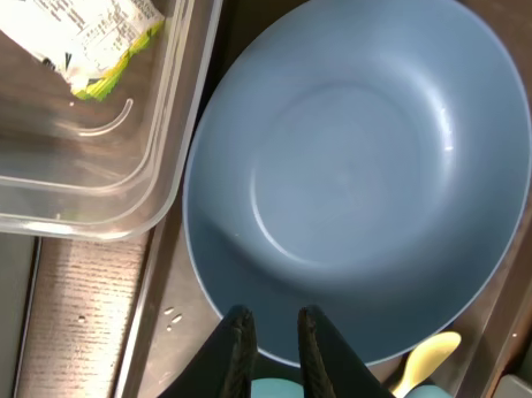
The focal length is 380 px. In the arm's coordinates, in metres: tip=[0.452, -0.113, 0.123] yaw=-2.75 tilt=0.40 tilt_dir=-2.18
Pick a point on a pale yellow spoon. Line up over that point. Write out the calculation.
Pale yellow spoon: at (434, 350)
Where the gripper would land: (204, 216)
Error right in the image ≈ 0.176 m
Error up in the image ≈ -0.132 m
Image right, in the arm's axes = (cos(yaw), sin(yaw)) = (cos(-2.75), sin(-2.75)) = (-0.924, -0.382)
Image up, in the arm's axes = (-sin(yaw), cos(yaw)) = (0.382, -0.924)
Move = error right · image right + error up · image up = 0.176 · (-0.924, -0.382) + (-0.132) · (0.382, -0.924) = (-0.213, 0.055) m
Goal = tip + move = (0.452, -0.113) + (-0.213, 0.055) = (0.239, -0.058) m
Length of the move = √((-0.213)² + 0.055²) = 0.220 m
Already lined up (within 0.02 m)? 0.220 ≥ 0.02, so no
